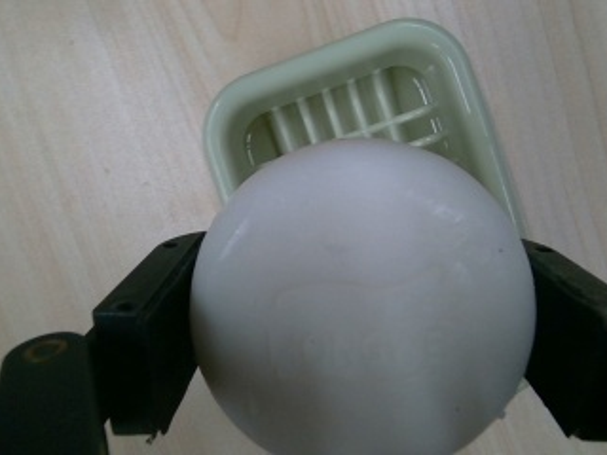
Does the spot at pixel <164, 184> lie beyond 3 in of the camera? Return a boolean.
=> True
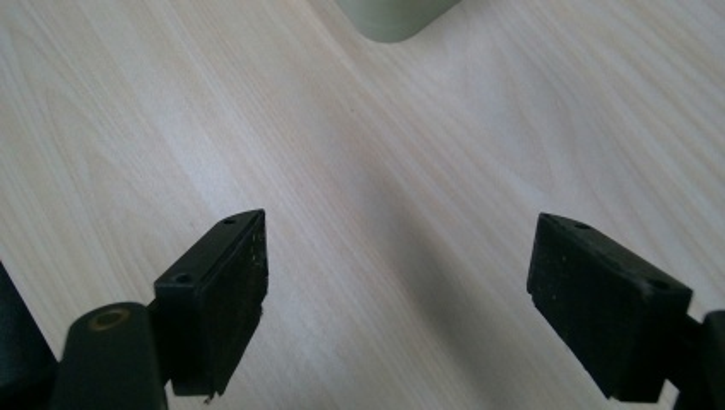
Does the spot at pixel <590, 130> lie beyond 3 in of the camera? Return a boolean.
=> True
